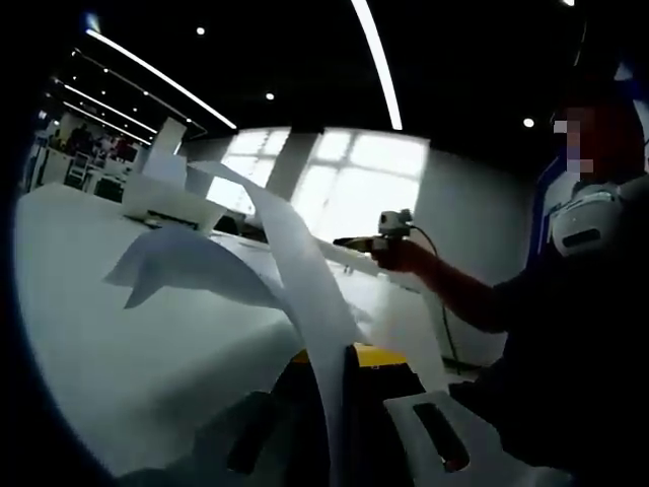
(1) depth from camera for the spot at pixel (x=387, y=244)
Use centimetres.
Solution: 50.5cm.
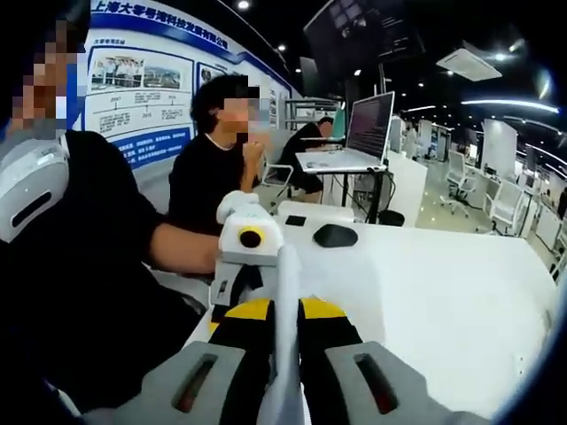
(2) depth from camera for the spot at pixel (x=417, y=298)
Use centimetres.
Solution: 23.9cm.
